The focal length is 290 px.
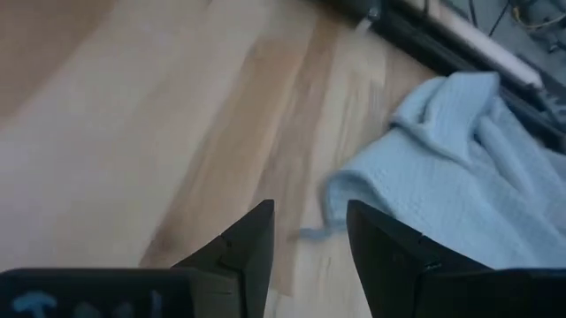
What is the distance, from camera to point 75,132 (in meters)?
0.151

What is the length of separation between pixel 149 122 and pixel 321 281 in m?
0.140

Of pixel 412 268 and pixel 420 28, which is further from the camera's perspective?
pixel 420 28

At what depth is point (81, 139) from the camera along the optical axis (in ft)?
0.494

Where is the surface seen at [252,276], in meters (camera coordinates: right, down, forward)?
(-0.007, 0.027, 0.067)

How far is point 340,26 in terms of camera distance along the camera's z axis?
298 mm

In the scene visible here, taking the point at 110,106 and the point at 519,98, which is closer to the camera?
the point at 110,106

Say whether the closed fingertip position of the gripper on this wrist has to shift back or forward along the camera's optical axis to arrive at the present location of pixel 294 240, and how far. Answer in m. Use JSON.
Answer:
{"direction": "forward", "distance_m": 0.068}

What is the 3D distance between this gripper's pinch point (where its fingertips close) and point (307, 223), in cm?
8.0

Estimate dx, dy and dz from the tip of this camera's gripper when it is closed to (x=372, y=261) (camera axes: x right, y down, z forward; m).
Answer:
(0.015, 0.010, -0.027)

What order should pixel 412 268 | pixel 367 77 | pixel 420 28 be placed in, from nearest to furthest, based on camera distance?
pixel 412 268
pixel 367 77
pixel 420 28

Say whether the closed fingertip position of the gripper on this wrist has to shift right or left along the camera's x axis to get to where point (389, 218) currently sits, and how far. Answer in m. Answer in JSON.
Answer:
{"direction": "right", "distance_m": 0.021}

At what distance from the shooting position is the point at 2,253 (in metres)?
0.120

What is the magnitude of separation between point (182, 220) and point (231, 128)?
6.8 centimetres

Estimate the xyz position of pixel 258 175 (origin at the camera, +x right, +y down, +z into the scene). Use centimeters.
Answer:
(-1.7, 0.9, 18.6)

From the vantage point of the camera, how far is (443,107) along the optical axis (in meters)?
0.270

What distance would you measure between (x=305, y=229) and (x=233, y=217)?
47mm

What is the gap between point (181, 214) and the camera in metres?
0.156

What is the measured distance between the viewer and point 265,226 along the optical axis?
0.081m

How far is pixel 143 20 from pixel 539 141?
477 mm

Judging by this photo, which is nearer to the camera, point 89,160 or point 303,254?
point 89,160

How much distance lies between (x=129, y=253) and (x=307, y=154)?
127 millimetres

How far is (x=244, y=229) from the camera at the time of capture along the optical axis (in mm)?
78

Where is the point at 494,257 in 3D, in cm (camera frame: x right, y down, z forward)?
(18.1, 8.3, 24.4)

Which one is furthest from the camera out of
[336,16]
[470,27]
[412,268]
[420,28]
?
[470,27]

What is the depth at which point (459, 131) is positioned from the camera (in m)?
0.275

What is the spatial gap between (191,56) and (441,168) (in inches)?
8.82
